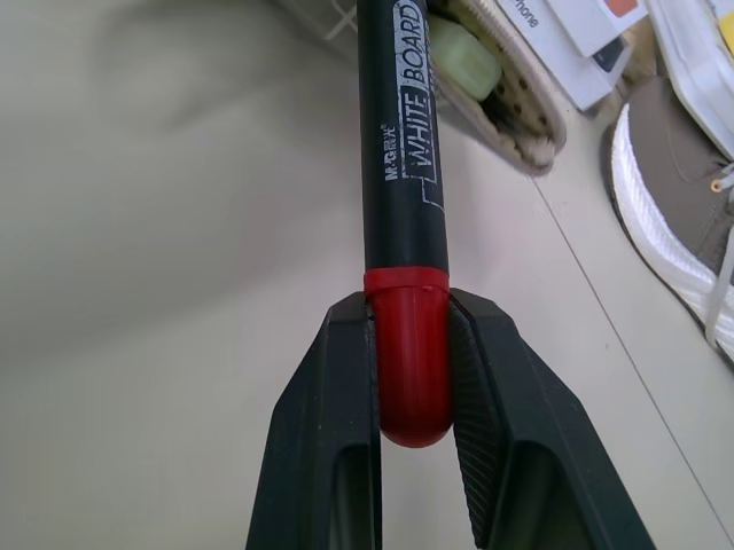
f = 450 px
Work out how far the surface at [554, 127] is from the camera's viewpoint. Give it in m.
0.135
Depth check: which is nearer the camera, the surface at [474, 507] or the surface at [369, 276]?
surface at [474, 507]
Distance from the surface at [369, 276] to the surface at [638, 111]? Give it in m.
0.314
From where the camera stands, is the surface at [608, 343] or the surface at [369, 130] closer?
surface at [369, 130]
